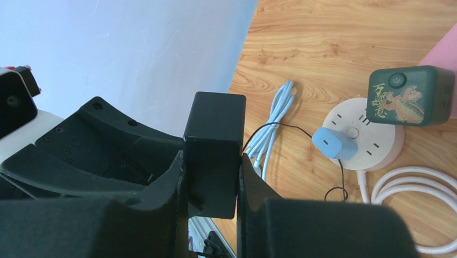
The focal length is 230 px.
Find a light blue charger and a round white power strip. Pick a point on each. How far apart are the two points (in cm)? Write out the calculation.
Light blue charger: at (336, 142), depth ~ 28.9 cm
Round white power strip: at (366, 137), depth ~ 30.2 cm
Difference in the image plane ~ 4.6 cm
Depth difference = 30.2 - 28.9 = 1.3 cm
Total distance = sqrt(difference in the image plane**2 + depth difference**2) = sqrt(4.6**2 + 1.3**2) = 4.8 cm
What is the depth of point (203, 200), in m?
0.137
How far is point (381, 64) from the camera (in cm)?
32.9
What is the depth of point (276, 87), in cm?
49.9
